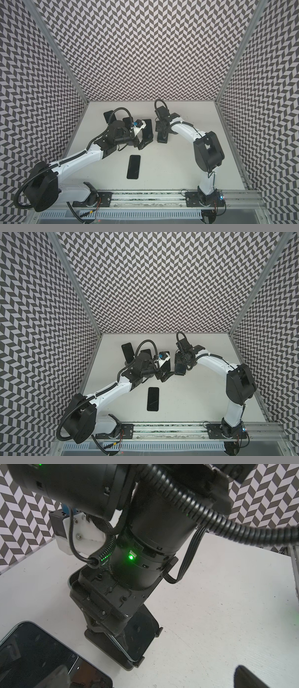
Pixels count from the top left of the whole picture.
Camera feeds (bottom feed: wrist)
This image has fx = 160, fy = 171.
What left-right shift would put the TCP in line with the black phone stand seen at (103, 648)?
7.8 cm to the left, roughly.
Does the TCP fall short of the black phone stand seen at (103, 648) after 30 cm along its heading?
No.
